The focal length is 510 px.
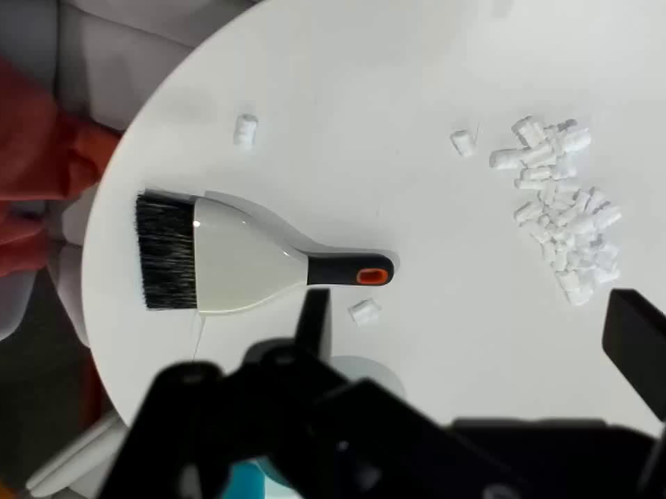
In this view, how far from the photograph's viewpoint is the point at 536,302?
462mm

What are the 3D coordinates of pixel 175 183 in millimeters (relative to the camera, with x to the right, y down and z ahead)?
(-124, -52, 414)

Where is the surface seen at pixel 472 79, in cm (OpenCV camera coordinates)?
(10.6, -12.9, 38.0)

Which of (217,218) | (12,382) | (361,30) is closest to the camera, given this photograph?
(361,30)

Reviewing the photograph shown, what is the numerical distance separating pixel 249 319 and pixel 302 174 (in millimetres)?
144

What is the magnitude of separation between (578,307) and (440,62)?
0.854ft

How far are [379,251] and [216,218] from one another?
0.455ft

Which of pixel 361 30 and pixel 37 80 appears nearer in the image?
pixel 361 30

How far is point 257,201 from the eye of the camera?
16.62 inches

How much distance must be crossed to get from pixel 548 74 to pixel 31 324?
150.7cm

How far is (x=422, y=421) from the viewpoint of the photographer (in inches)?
3.44

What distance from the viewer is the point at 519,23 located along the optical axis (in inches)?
14.26

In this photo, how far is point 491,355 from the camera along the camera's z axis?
1.604 feet

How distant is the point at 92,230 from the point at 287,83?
0.657ft

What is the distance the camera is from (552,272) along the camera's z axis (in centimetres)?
44.7

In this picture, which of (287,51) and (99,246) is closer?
(287,51)

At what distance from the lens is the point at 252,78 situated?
0.380 m

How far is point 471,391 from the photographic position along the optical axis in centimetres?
51.0

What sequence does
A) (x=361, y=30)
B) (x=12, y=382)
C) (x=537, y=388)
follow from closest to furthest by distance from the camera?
(x=361, y=30) < (x=537, y=388) < (x=12, y=382)

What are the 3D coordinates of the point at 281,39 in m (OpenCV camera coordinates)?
(-0.036, -0.150, 0.368)

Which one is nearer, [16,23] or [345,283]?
[345,283]

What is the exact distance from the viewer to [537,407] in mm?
516

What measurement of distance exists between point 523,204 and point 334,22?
0.689ft
